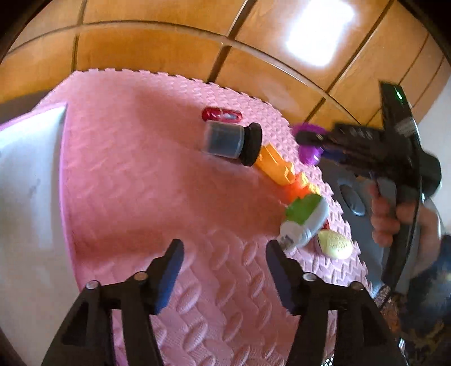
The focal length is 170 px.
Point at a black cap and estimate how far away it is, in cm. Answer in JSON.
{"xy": [248, 156], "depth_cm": 20.0}
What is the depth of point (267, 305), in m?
0.13
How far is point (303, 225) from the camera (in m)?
0.15
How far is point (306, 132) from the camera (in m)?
0.18
